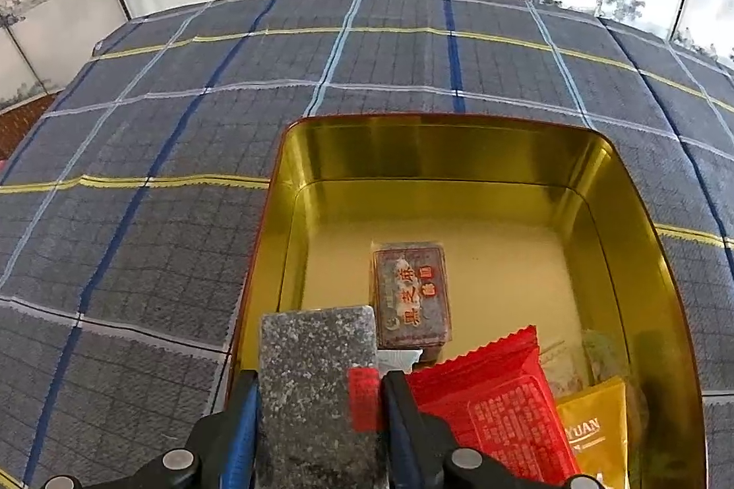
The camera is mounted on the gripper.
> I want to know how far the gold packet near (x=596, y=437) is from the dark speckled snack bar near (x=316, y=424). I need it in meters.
around 0.097 m
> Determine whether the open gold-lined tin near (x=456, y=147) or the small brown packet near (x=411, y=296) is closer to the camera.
the small brown packet
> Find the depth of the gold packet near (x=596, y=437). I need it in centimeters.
around 10.9 cm
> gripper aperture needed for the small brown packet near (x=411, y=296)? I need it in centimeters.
around 3.1 cm
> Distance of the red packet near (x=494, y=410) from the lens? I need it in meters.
around 0.110 m
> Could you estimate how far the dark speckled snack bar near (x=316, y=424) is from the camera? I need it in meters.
around 0.100 m
